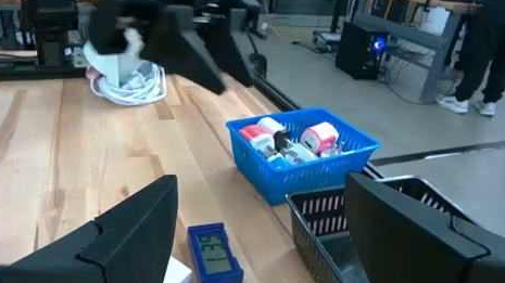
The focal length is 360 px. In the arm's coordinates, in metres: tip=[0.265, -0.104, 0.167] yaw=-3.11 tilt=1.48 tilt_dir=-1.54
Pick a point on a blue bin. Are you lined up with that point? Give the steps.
Blue bin: pixel (319, 174)
Where the gripper would land if lowered straight down: below the picture
Offset right in the picture ~ 0.087 m
Offset up in the picture ~ 0.235 m
Picture right, in the arm's axes = (cos(yaw), sin(yaw)) = (cos(-3.11), sin(-3.11)) = (-1.000, -0.032)
Picture up, in the arm's axes = (-sin(yaw), cos(yaw)) = (0.032, -1.000)
Move = offset right * picture right + offset up * picture up = 0.087 * (-1.000, -0.032) + 0.235 * (0.032, -1.000) = (-0.079, -0.238) m
New position = tip + move = (0.265, -0.104) + (-0.079, -0.238) = (0.186, -0.342) m
Distance to move = sqrt((-0.079)**2 + (-0.238)**2) = 0.251 m
Lined up (within 0.02 m)? 0.251 >= 0.02, so no
